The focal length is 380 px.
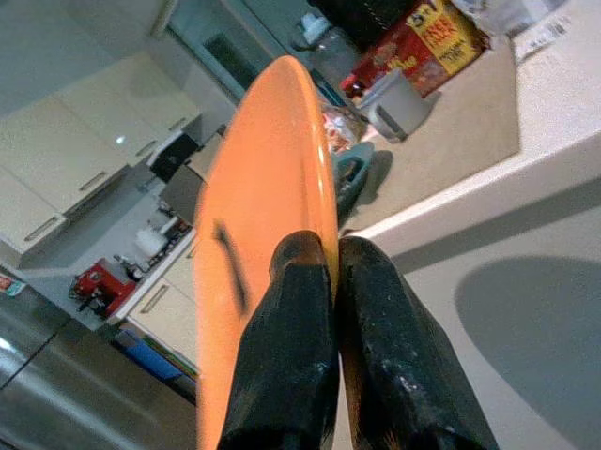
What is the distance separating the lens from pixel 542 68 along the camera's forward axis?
0.43 meters

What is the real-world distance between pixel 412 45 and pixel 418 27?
2.7 cm

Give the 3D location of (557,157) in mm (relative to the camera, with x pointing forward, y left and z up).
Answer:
(279, -188, 47)

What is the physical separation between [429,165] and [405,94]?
16.7cm

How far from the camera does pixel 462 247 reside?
1.211ft

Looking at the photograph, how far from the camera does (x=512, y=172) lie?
0.30 meters

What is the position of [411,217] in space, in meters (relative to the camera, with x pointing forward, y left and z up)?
(0.380, -0.110, 0.004)

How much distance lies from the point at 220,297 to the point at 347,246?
0.540ft

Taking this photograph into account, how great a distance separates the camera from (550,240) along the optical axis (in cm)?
33.0

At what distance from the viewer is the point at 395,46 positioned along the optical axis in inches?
25.11

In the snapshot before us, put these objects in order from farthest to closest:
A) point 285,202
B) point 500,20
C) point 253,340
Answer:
1. point 500,20
2. point 285,202
3. point 253,340

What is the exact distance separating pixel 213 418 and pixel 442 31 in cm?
61.8

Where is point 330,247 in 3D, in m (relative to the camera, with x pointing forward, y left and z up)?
(0.086, -0.006, -0.006)

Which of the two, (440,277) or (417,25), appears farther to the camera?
(417,25)

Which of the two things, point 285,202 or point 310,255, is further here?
point 285,202

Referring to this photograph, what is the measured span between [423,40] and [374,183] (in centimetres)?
25.1

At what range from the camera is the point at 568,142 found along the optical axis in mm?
276

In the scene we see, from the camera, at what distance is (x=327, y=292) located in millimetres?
69

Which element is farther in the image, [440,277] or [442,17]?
[442,17]

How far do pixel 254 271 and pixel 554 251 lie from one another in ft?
0.93

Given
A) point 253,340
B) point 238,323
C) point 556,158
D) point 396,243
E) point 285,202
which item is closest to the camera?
point 253,340

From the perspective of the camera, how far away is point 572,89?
1.116ft

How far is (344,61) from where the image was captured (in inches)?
33.25
